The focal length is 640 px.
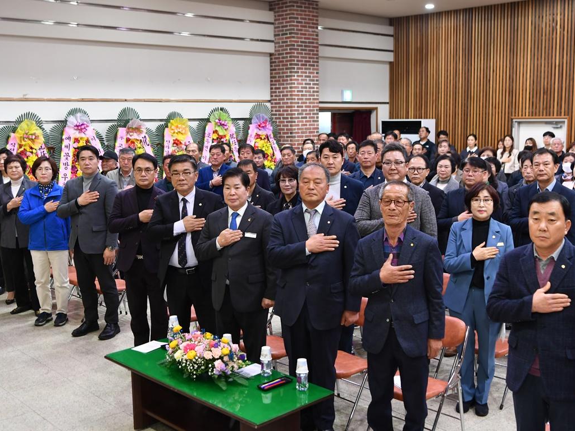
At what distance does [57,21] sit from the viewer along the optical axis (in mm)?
9817

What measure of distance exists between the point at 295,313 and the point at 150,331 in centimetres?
192

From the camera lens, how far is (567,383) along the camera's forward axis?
2.90 metres

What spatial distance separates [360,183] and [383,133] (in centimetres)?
945

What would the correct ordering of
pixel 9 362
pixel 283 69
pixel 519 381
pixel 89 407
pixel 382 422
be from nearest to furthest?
1. pixel 519 381
2. pixel 382 422
3. pixel 89 407
4. pixel 9 362
5. pixel 283 69

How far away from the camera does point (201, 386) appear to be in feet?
12.4

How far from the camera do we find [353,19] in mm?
14414

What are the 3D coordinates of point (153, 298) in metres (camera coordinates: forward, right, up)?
(5.24, -1.10, -0.68)

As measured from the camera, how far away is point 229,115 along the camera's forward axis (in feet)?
40.1

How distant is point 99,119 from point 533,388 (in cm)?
887

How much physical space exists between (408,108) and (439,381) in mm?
12034

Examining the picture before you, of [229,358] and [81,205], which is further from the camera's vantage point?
[81,205]

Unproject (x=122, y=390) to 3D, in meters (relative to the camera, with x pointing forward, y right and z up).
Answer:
(4.94, -1.28, -1.35)

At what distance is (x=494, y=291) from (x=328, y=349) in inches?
46.3

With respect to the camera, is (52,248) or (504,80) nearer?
(52,248)

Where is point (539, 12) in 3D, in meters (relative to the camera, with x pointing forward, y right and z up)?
(13.12, 5.09, 4.12)

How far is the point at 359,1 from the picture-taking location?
13101mm

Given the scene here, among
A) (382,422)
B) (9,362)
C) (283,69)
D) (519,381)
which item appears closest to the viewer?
(519,381)

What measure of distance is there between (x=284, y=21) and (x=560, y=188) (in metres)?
8.39

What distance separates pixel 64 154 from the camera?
9.63m

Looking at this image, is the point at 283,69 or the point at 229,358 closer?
the point at 229,358

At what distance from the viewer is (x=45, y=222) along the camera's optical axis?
6332 mm

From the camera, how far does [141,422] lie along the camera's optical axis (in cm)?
426
